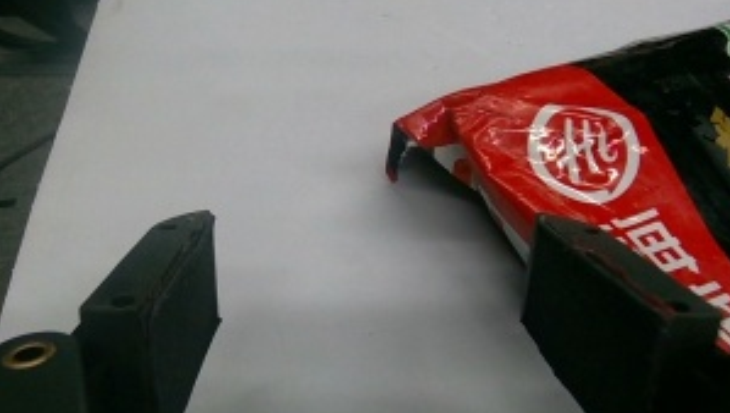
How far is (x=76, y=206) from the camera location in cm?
14.7

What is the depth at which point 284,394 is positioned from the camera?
121 mm

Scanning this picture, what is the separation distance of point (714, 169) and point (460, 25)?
11.9 centimetres

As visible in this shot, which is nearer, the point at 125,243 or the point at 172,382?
the point at 172,382

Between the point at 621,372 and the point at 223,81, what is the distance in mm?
158

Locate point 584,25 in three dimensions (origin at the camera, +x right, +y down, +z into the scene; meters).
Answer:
(0.092, -0.076, 0.233)

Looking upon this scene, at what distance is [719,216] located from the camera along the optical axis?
133 millimetres

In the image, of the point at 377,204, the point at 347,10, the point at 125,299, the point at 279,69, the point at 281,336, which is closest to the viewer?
the point at 125,299

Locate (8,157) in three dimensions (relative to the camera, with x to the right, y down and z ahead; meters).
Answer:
(-0.683, -0.094, 0.960)

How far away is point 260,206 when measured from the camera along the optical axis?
0.509ft

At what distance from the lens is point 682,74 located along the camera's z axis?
0.509 ft

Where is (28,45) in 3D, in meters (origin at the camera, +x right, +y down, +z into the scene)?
(-0.795, -0.382, 1.192)

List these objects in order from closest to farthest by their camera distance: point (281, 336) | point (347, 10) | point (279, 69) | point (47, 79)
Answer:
point (281, 336), point (279, 69), point (347, 10), point (47, 79)

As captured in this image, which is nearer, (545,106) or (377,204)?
(545,106)

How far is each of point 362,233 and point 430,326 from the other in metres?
0.033

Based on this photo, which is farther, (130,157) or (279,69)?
(279,69)

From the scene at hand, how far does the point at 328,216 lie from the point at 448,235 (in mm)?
35

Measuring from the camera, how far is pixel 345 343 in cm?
13.1

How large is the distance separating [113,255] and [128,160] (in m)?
0.037

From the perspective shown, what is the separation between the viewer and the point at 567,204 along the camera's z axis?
0.419 ft

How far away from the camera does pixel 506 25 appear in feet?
0.750

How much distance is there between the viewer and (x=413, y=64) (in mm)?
205

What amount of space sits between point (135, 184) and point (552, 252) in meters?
0.120
